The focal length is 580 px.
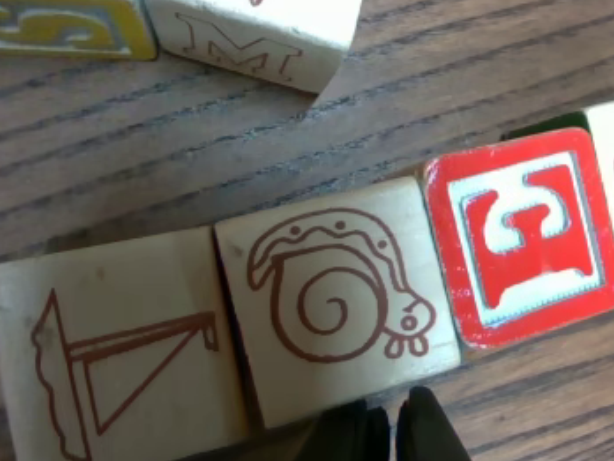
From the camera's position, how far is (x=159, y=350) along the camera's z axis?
79mm

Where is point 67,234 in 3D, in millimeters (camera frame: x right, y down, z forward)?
(-42, 1, 106)

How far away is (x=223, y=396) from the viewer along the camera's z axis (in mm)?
80

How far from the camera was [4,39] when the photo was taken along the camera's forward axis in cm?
9.7

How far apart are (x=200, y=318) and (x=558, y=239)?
0.06 metres

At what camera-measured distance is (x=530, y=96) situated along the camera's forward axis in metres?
0.12

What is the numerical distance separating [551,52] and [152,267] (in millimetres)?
94

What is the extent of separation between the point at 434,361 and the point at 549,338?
0.157ft

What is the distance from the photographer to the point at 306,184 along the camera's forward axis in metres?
0.11

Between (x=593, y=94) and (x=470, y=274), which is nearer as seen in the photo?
(x=470, y=274)

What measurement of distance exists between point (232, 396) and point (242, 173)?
45 millimetres

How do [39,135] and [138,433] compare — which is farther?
[39,135]

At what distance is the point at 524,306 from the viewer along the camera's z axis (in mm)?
86

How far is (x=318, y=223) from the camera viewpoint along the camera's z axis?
0.267 ft

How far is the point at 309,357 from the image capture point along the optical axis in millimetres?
81

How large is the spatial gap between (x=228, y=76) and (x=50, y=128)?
0.107 feet

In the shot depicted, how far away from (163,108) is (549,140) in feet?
0.22

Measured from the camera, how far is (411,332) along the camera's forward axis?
0.08 metres

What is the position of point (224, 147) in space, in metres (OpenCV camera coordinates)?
(-0.015, -0.016, 0.110)

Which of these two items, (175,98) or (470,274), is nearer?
(470,274)

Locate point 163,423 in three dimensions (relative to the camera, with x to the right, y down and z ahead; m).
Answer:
(-0.019, 0.025, 0.079)
